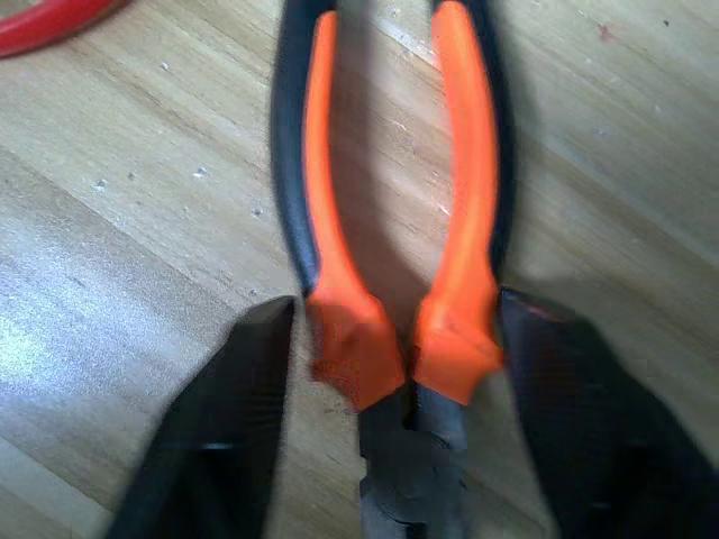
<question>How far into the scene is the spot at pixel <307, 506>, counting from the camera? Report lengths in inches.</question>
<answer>About 4.2 in</answer>
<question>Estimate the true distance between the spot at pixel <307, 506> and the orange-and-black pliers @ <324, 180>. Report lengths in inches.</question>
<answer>About 3.1 in</answer>
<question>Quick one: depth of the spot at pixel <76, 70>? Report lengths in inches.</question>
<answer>About 4.4 in</answer>
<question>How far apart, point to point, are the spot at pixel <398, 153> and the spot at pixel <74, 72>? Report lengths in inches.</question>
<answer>About 3.3 in</answer>
